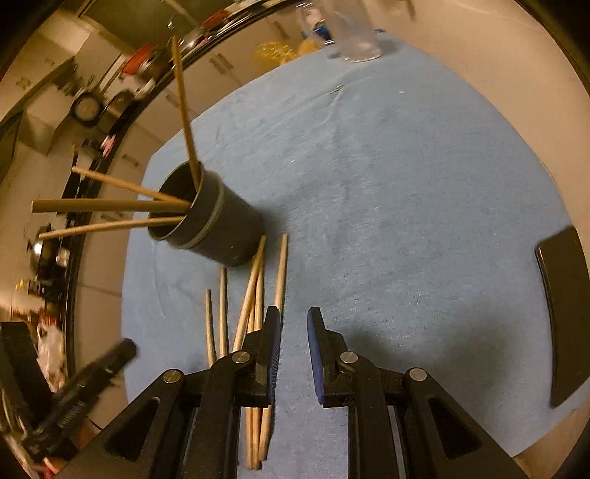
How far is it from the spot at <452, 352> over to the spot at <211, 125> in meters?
roughly 0.510 m

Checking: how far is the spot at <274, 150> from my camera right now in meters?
roughly 0.271 m

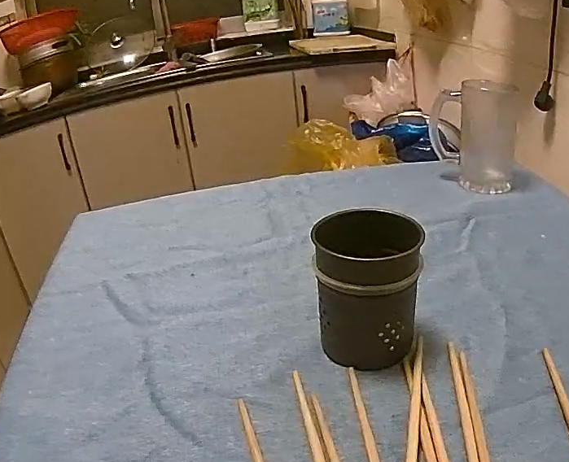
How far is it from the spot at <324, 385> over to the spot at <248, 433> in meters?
roughly 0.070 m

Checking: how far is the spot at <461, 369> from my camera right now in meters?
roughly 0.355 m

